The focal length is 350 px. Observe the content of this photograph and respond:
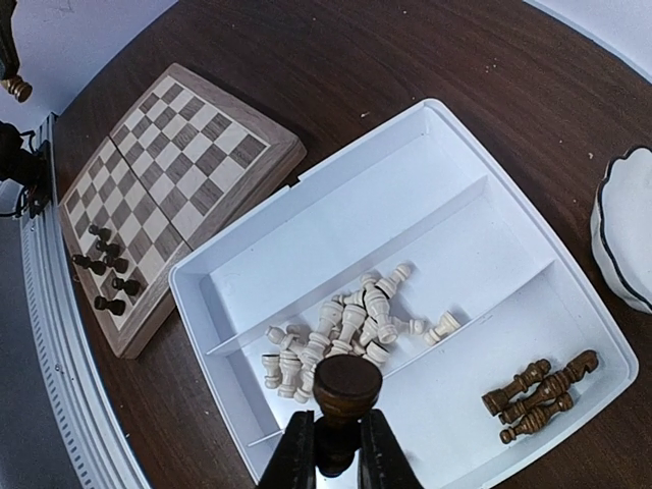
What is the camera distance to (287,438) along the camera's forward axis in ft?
0.245

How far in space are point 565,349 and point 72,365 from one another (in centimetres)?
52.6

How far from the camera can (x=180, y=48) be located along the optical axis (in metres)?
0.479

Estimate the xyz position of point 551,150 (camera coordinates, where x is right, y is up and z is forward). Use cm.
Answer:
(19.9, 8.3, 26.2)

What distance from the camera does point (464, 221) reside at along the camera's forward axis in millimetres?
261

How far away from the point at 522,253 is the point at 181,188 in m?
0.320

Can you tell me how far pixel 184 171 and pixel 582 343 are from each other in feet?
1.298

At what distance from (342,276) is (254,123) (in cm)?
18.3

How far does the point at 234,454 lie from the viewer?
254 mm

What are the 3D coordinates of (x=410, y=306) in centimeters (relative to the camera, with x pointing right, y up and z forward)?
(5.9, -4.8, 25.3)

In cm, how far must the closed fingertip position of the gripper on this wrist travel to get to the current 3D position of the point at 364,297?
16.1

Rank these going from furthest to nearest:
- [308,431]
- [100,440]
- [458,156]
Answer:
[100,440] > [458,156] > [308,431]

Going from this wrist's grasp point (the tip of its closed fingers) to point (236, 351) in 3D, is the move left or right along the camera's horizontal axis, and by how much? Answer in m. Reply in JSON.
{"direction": "left", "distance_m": 0.083}

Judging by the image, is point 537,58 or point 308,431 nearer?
point 308,431

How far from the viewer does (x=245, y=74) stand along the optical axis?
39.9cm

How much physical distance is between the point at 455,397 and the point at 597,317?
0.116 metres

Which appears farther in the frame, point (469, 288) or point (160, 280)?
point (160, 280)

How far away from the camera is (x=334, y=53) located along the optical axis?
368 mm

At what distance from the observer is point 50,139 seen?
547 mm

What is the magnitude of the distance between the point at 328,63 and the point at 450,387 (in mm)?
353

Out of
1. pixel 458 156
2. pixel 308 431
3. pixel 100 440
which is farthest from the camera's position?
pixel 100 440

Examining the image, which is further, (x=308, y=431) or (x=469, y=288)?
(x=469, y=288)

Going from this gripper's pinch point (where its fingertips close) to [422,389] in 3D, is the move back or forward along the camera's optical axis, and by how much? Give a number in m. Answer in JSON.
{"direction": "forward", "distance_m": 0.139}

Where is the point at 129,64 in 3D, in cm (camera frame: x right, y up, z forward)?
(-38.6, 33.9, 52.5)

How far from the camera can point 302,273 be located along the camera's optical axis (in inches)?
11.32

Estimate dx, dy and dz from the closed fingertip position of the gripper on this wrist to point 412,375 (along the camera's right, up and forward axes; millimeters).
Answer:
(58, -43, 144)

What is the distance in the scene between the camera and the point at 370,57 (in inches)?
13.82
